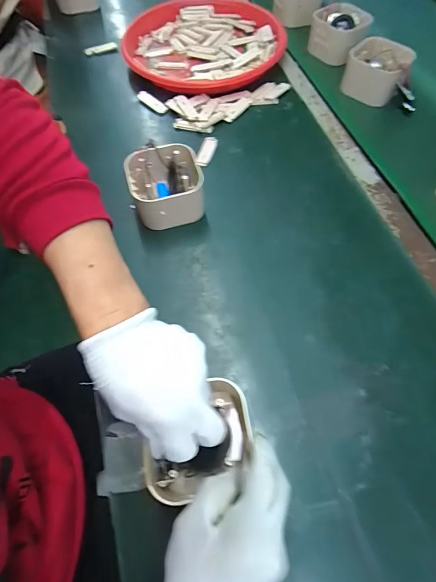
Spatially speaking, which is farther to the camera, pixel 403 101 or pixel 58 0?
pixel 58 0

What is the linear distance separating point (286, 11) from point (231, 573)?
91.3 centimetres

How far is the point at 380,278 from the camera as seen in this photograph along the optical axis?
0.39m

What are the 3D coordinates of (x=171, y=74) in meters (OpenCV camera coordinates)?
(-0.083, -0.383, 0.578)

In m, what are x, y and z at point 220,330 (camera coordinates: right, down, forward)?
(0.003, 0.045, 0.374)

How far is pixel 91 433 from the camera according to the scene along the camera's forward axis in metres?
0.51

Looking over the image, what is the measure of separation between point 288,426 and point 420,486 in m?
0.13

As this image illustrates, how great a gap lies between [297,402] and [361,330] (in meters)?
0.11

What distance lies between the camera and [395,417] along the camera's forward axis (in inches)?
12.88

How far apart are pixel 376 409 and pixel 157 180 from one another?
385mm

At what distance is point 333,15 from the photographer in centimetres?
59.5

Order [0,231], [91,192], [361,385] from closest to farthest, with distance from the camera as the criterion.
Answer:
[91,192], [361,385], [0,231]

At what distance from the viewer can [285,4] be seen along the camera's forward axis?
668 mm

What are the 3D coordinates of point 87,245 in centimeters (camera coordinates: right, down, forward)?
(-9.8, -3.4, 24.9)

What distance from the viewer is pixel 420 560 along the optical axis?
10.99 inches

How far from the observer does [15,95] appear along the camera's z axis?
0.840 ft

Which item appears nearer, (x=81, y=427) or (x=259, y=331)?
(x=259, y=331)

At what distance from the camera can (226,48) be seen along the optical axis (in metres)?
0.61

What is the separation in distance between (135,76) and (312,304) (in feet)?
1.67

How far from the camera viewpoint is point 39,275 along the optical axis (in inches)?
56.46

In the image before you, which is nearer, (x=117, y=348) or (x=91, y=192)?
(x=117, y=348)

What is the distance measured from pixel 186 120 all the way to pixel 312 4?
0.43 m

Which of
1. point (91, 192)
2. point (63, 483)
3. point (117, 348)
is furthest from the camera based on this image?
point (63, 483)
